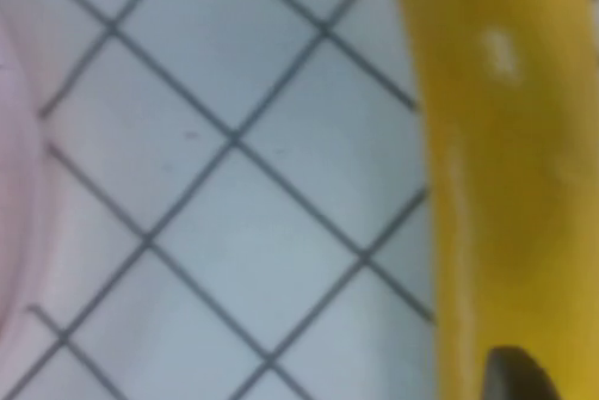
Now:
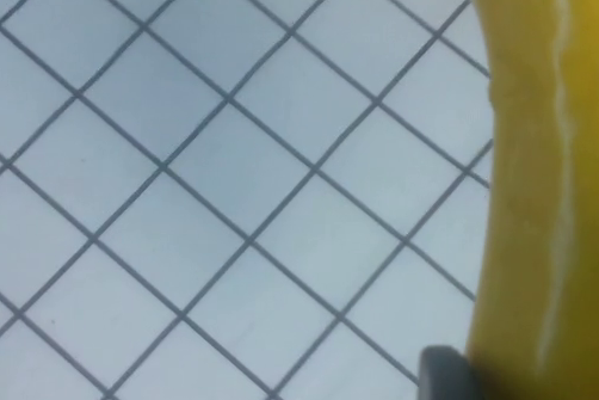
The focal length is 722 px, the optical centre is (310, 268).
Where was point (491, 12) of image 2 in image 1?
moved
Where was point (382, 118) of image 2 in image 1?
out of view
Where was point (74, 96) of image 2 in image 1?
out of view
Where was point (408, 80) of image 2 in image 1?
out of view
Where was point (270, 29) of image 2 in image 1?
out of view
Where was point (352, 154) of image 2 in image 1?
out of view
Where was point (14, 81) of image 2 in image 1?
out of view
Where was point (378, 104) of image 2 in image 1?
out of view
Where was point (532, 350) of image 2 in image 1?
moved
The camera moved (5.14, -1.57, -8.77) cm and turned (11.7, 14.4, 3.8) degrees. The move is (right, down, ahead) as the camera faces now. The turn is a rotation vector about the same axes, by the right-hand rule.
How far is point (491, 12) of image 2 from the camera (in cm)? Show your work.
In image 1: it moved, so can't triangulate
Depth ≈ 10.2 cm
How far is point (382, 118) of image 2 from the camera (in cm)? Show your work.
In image 1: out of view, so can't triangulate
Depth ≈ 32.5 cm
